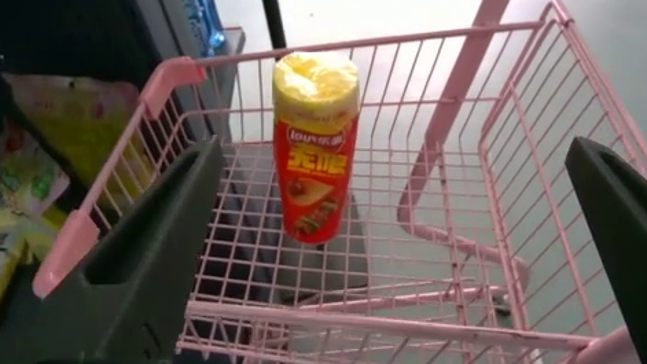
- Where in the image do you see a red can, and how far from the camera (in cm)?
- (316, 146), 38.9 cm
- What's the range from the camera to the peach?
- I'd need a view that shows the peach, and this one doesn't.
- Can you tell how far the spot at pixel (57, 133) is from the camera?
- 56.6 cm.
- Report the depth value at the spot at pixel (327, 127).
- 36.3 cm.
